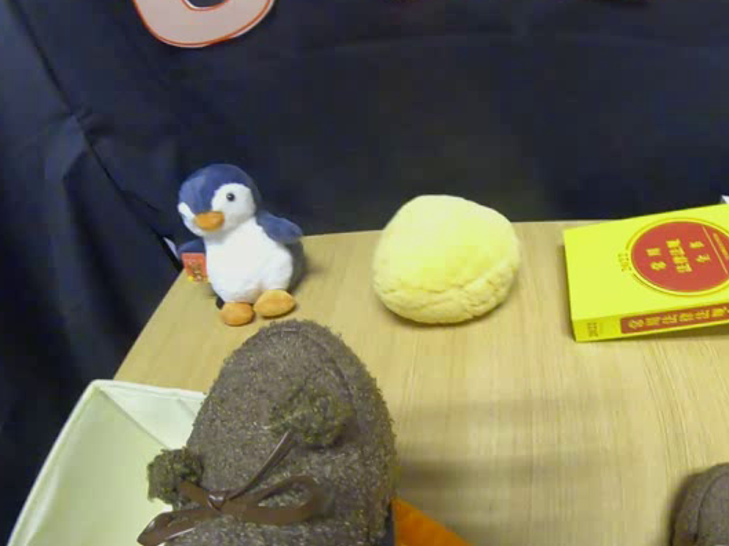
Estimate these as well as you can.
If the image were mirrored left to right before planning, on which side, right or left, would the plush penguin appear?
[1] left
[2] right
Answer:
[2] right
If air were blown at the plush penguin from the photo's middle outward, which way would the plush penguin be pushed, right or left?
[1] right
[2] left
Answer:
[2] left
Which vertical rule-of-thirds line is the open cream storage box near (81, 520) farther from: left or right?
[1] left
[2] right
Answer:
[2] right
